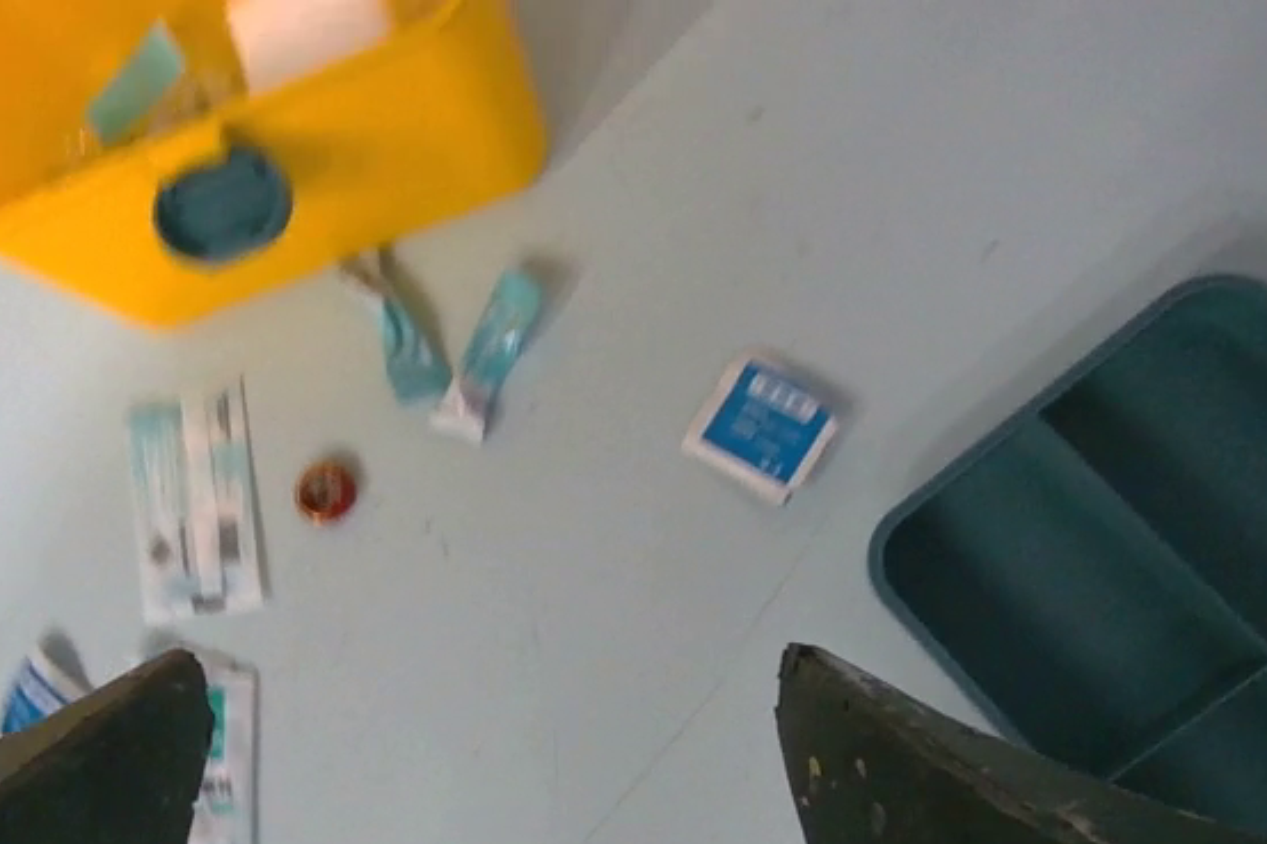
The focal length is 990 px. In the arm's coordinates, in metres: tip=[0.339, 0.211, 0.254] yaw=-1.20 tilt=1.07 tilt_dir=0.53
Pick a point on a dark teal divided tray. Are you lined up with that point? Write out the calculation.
Dark teal divided tray: pixel (1162, 570)
Going straight down, the gripper lands at: (677, 695)
Error right in the image ≈ 0.163 m
Error up in the image ≈ 0.039 m
Image right, in the arm's axes = (cos(yaw), sin(yaw)) = (cos(-1.20), sin(-1.20)) = (0.362, -0.932)
Image up, in the arm's axes = (-sin(yaw), cos(yaw)) = (0.932, 0.362)
Move = error right × image right + error up × image up = 0.163 × (0.362, -0.932) + 0.039 × (0.932, 0.362) = (0.095, -0.138) m
Goal = tip + move = (0.339, 0.211) + (0.095, -0.138) = (0.434, 0.073) m
Length of the move = √(0.095² + (-0.138)²) = 0.168 m
Lined up (within 0.02 m)? 0.168 ≥ 0.02, so no
